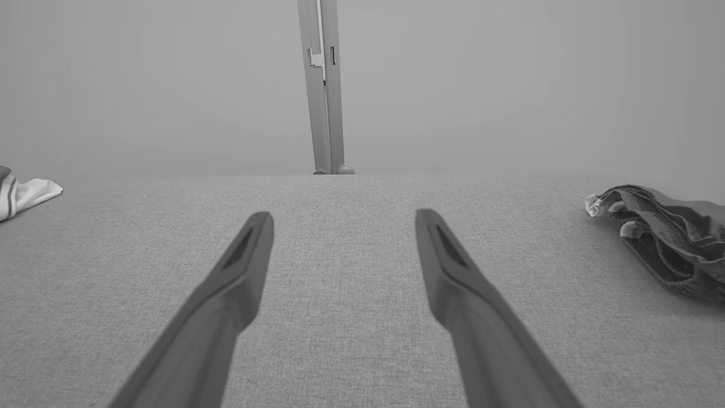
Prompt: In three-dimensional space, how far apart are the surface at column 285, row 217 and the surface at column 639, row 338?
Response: Roughly 31.3 centimetres

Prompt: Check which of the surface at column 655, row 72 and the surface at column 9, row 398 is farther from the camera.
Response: The surface at column 655, row 72

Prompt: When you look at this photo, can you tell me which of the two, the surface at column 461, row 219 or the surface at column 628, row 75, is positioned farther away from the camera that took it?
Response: The surface at column 628, row 75

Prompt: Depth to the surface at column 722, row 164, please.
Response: Roughly 79.1 centimetres

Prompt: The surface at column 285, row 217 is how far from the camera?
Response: Roughly 38.9 centimetres

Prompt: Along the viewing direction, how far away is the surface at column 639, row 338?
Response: Roughly 25.7 centimetres

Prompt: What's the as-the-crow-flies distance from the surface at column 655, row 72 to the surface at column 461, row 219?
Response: Roughly 62.6 centimetres

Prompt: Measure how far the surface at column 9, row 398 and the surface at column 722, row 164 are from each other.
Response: Roughly 117.4 centimetres

